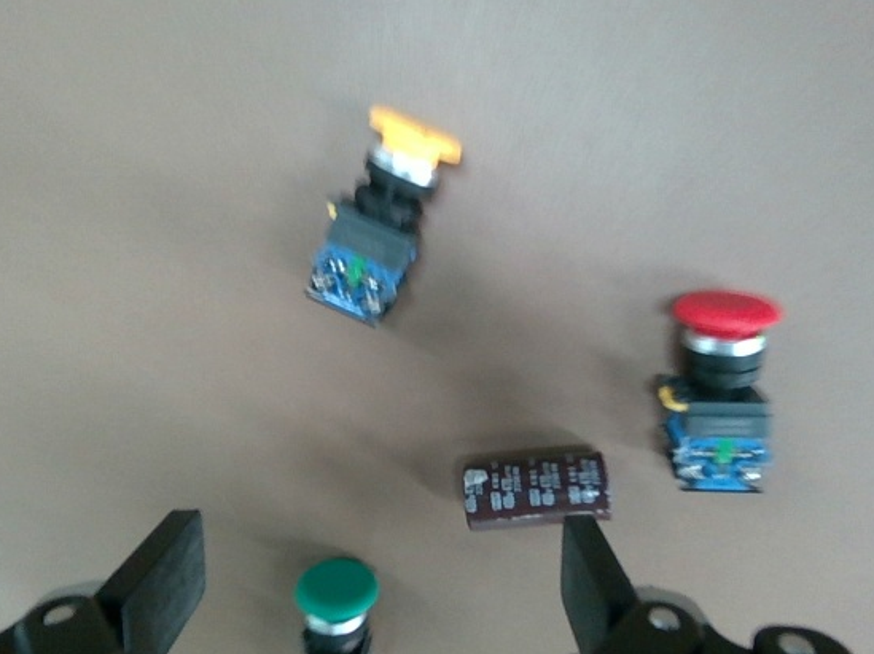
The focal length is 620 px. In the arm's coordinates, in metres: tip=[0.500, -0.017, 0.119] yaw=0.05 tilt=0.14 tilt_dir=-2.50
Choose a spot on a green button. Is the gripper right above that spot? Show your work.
Green button: pixel (338, 592)
Spot straight below the gripper: (433, 385)
Offset right in the image ≈ -0.043 m
Offset up in the image ≈ -0.093 m
Image right, in the arm's axes = (cos(yaw), sin(yaw)) = (cos(0.05), sin(0.05)) = (0.999, 0.050)
Image up, in the arm's axes = (-sin(yaw), cos(yaw)) = (-0.050, 0.999)
Move = offset right · image right + offset up · image up = -0.043 · (0.999, 0.050) + (-0.093) · (-0.050, 0.999) = (-0.038, -0.095) m
New position = tip + move = (0.500, -0.017) + (-0.038, -0.095) = (0.462, -0.112) m
Distance to move = √((-0.038)² + (-0.095)²) = 0.102 m
Lined up (within 0.02 m)? 0.102 ≥ 0.02, so no
